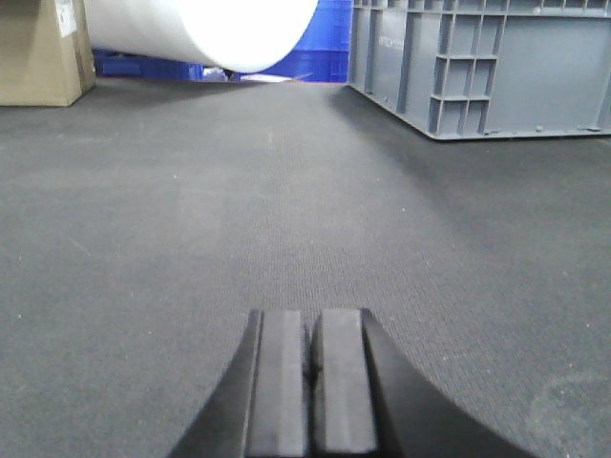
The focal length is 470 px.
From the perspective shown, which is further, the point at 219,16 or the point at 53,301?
the point at 219,16

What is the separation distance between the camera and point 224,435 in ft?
0.224

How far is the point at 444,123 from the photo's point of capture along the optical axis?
2.478ft

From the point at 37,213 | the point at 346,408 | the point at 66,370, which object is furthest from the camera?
the point at 37,213

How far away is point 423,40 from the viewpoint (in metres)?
0.795

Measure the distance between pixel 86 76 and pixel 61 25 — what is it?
175mm

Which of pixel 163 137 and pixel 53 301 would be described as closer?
pixel 53 301

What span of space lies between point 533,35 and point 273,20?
0.661 meters

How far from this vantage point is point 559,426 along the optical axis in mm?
267

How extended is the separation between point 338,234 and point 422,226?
3.61 inches

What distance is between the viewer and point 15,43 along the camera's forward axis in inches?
35.31

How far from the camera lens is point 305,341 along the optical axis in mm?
93

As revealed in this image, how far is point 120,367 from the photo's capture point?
0.304 m

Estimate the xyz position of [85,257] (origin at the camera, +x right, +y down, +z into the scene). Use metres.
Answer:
(-0.198, 0.040, 0.428)

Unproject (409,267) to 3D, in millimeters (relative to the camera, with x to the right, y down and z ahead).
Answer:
(92, 50, 422)

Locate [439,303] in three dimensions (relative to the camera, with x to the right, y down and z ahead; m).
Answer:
(0.105, 0.072, 0.373)

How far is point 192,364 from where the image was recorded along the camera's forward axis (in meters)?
0.307

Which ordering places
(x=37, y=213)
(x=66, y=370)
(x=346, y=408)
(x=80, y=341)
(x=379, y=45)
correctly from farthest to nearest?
(x=379, y=45), (x=37, y=213), (x=80, y=341), (x=66, y=370), (x=346, y=408)

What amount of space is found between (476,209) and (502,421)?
308mm

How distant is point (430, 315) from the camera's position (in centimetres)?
35.9

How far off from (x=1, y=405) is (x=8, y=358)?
0.140ft

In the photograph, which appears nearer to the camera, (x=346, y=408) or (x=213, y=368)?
(x=346, y=408)

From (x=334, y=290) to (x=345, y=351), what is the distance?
300 mm
